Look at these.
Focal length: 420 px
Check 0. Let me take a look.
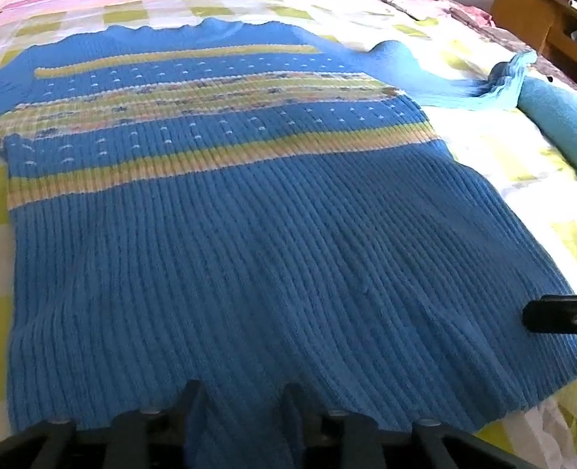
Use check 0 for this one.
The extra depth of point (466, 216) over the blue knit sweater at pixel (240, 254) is 3 inches.
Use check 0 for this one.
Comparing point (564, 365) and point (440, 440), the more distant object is point (564, 365).
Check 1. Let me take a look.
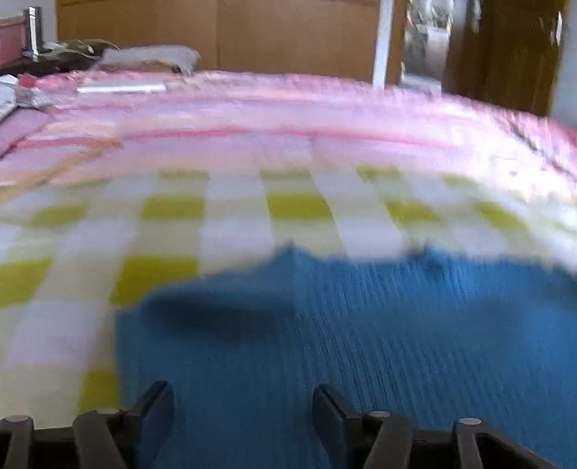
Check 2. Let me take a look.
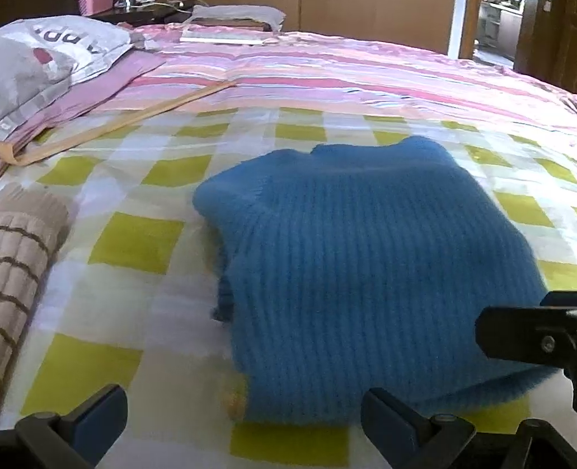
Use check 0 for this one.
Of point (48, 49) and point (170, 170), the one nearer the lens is point (170, 170).
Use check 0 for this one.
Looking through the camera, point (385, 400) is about 7 inches away.
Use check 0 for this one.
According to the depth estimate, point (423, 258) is 9 inches from the camera.
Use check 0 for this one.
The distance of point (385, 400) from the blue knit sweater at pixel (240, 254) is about 4 inches.
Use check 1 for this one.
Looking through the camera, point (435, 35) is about 186 inches away.
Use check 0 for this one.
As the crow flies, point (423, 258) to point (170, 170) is 6 inches.
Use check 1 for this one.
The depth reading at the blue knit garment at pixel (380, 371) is 8 inches.
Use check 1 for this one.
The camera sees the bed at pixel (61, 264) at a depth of 11 inches.
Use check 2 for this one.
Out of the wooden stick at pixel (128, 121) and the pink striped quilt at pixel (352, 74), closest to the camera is the wooden stick.
